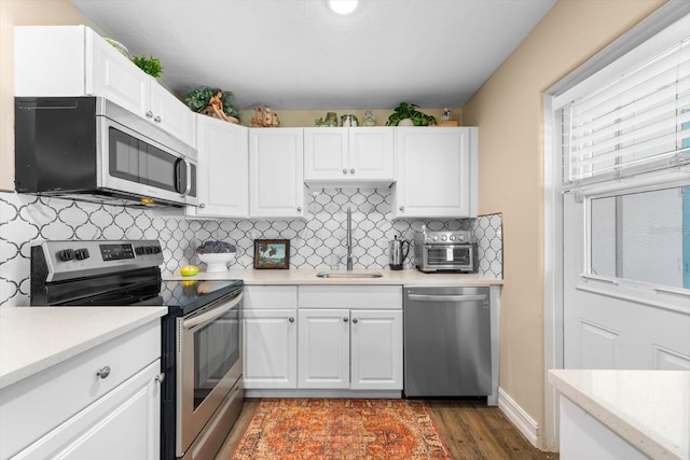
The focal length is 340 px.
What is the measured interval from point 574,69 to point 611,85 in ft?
0.69

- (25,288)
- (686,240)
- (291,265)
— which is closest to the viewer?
(686,240)

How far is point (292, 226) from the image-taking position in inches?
122

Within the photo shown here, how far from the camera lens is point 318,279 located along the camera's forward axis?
2.46 meters

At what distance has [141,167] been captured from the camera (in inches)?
66.4

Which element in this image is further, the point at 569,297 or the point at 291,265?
the point at 291,265

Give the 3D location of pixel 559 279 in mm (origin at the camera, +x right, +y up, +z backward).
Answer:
(1170, -271, -1854)

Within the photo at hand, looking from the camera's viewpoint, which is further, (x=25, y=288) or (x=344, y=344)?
(x=344, y=344)

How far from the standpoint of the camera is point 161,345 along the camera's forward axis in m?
1.42

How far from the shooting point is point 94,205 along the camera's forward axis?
1846mm

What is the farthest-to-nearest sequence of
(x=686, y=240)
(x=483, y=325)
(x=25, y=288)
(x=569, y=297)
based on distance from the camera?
(x=483, y=325)
(x=569, y=297)
(x=25, y=288)
(x=686, y=240)

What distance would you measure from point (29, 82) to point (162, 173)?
2.09ft

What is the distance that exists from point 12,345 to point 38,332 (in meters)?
0.13

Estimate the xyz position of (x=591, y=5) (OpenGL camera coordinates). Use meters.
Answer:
(1.08, 0.98, -1.49)

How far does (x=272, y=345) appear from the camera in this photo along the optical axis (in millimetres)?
2432

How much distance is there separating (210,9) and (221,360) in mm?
1928

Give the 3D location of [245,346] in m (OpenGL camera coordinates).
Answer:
(-0.71, -0.83, -2.43)

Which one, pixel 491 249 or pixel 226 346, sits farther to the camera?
pixel 491 249

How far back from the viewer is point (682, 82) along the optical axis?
1.18 meters

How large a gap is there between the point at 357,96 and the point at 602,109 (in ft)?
5.74

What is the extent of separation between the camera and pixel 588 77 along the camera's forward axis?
163 cm

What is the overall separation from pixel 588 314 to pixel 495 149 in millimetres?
1268

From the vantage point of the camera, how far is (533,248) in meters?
1.96
